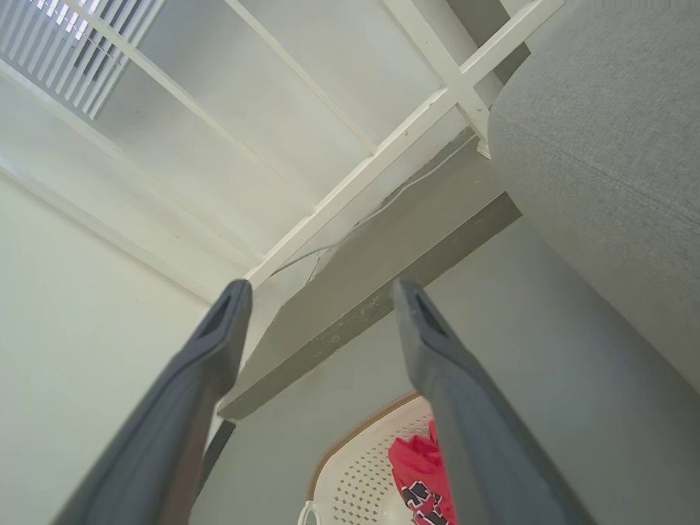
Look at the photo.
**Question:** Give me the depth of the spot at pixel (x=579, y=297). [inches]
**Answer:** 22.5 in.

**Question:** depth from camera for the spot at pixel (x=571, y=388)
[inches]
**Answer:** 19.9 in.

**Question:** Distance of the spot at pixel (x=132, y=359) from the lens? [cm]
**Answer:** 87.8 cm.

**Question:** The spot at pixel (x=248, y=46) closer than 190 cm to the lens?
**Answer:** Yes.

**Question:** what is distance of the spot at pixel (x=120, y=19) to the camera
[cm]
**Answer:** 68.5 cm.

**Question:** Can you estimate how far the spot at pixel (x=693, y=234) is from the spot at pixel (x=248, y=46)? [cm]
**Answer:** 94.5 cm.

